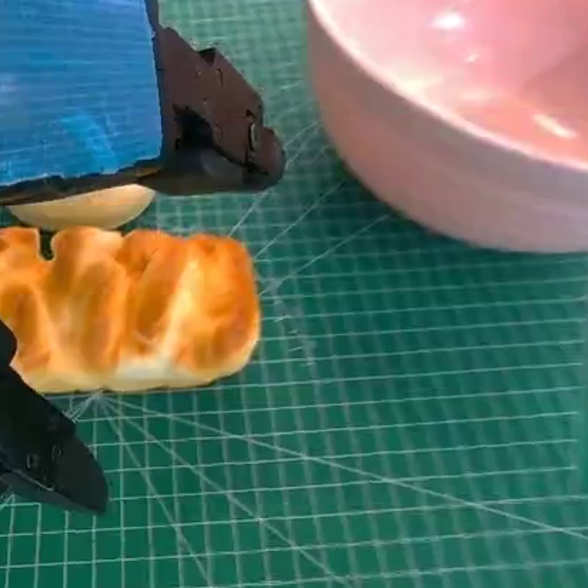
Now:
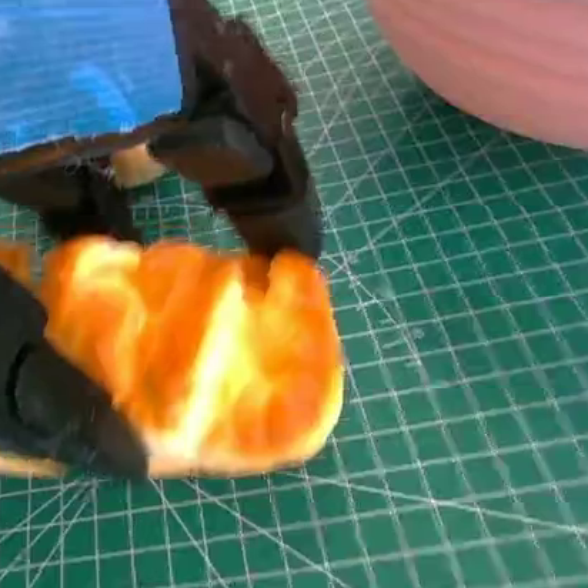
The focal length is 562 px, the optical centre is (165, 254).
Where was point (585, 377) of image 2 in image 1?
[418, 387]
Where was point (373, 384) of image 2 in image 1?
[278, 375]
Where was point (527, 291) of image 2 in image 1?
[392, 324]
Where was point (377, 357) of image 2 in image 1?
[284, 357]
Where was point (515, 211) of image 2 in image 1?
[396, 266]
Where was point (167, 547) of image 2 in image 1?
[118, 472]
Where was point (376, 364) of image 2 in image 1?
[282, 361]
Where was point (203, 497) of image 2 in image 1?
[147, 440]
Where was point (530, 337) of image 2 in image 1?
[388, 356]
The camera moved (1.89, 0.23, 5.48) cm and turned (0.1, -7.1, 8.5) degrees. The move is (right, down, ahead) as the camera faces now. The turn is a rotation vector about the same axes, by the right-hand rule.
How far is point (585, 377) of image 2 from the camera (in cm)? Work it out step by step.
In image 1: (418, 387)
Lens distortion: too large to triangulate
Depth ≈ 14.6 cm
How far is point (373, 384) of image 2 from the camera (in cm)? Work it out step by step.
In image 1: (278, 375)
Lens distortion: small
Without the rotation = (278, 375) rotated by (-0.1, 7.1, -8.5) degrees = (370, 356)
Parallax in y = 356 - 384 = -28 px
Pixels from centre = 356 - 254 = 102 px
Depth = (focal length · move down - pixels from centre · move ahead) / parallax = (562 · 0.23 - 102 · 5.48) / (-28) = (129.26 - 558.96) / (-28) = -429.7 / (-28) = 15.3 cm
